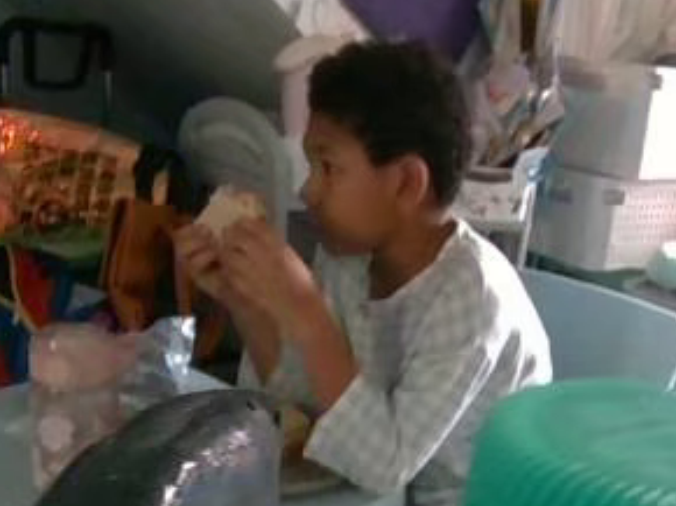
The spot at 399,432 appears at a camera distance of one thousand forty-nine millimetres.
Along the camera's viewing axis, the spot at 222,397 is eighty-eight millimetres out.
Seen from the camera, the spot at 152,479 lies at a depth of seventy-two millimetres.
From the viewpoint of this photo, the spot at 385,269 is one thousand one hundred twenty-eight millimetres away.
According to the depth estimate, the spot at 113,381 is nine hundred ninety-six millimetres from the camera.
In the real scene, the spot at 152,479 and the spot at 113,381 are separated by nine hundred fifty-four millimetres, point to point.
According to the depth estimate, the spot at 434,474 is one thousand one hundred forty-seven millimetres from the camera.
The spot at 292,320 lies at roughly one thousand twenty millimetres from the camera.
